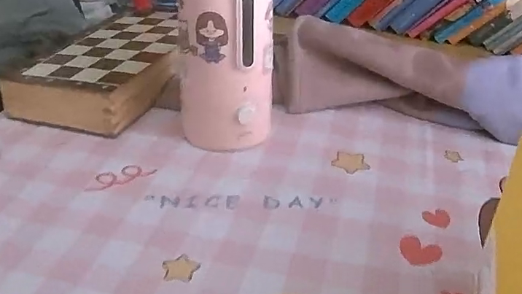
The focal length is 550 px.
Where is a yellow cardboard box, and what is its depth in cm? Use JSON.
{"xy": [506, 282], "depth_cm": 25.8}
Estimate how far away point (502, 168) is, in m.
0.472
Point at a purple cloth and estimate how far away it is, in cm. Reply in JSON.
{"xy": [469, 93], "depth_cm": 49.9}
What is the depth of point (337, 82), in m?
0.556
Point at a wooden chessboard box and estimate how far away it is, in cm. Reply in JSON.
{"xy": [98, 71], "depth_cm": 54.1}
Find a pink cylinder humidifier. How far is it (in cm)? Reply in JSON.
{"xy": [225, 63], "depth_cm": 44.6}
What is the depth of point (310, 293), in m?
0.354
